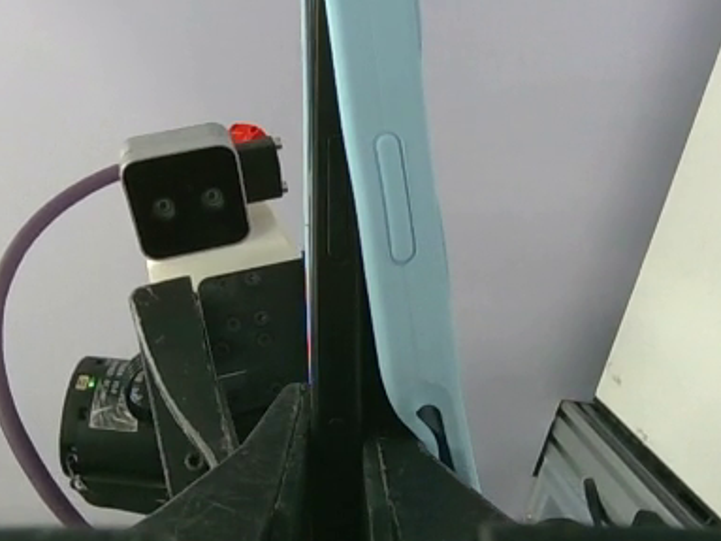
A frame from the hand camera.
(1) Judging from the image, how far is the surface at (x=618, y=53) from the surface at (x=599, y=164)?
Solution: ~4.0in
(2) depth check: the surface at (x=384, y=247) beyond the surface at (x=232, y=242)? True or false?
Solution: False
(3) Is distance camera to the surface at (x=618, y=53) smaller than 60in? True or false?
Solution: True
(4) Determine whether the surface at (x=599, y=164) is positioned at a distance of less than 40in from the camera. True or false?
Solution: True
